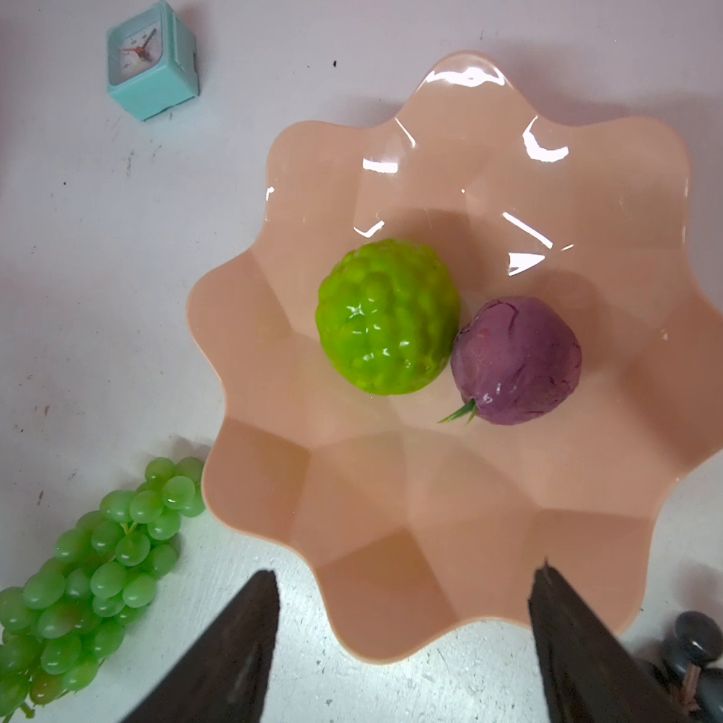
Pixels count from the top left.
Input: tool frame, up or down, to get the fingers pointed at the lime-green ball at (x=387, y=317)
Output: Up.
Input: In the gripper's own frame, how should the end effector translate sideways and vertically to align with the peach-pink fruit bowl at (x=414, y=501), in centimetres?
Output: 0.6 centimetres to the right, 7.5 centimetres down.
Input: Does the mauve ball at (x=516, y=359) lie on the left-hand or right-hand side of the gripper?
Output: Right.
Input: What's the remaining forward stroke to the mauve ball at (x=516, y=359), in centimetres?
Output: 8.9 centimetres.
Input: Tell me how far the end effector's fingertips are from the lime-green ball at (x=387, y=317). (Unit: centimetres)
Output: 11.0 centimetres.
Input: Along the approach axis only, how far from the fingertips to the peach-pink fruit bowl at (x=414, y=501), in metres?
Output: 0.102 metres.
